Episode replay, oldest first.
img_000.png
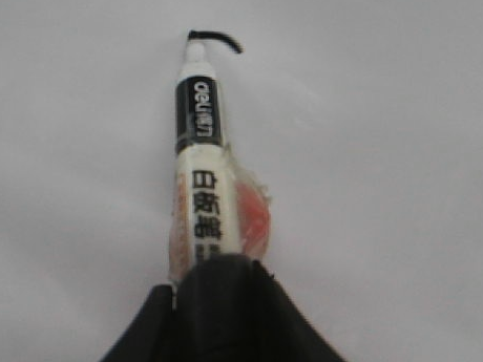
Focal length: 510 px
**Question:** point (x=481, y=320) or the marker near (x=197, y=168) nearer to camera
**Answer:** The marker near (x=197, y=168)

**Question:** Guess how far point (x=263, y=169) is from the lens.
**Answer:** 225 mm

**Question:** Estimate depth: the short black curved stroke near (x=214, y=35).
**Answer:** 231 mm

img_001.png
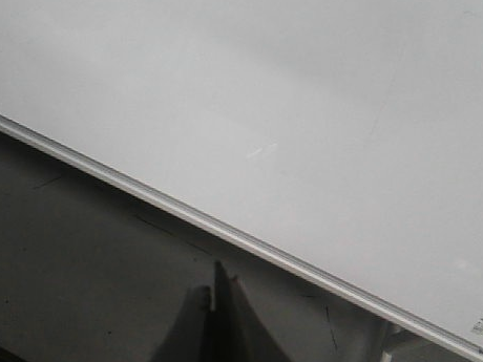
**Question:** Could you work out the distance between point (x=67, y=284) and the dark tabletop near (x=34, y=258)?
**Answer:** 93 mm

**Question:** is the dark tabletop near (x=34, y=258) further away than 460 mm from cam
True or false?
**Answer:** True

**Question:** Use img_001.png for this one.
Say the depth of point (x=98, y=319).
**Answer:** 1037 mm

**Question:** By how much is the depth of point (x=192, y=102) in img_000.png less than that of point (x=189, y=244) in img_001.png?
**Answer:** 953 mm

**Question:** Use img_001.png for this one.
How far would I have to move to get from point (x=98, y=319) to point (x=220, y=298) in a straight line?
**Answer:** 1010 mm

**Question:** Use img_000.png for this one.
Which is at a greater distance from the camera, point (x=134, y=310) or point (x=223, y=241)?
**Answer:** Point (x=134, y=310)

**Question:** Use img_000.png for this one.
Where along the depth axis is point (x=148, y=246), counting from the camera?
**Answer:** 233 mm

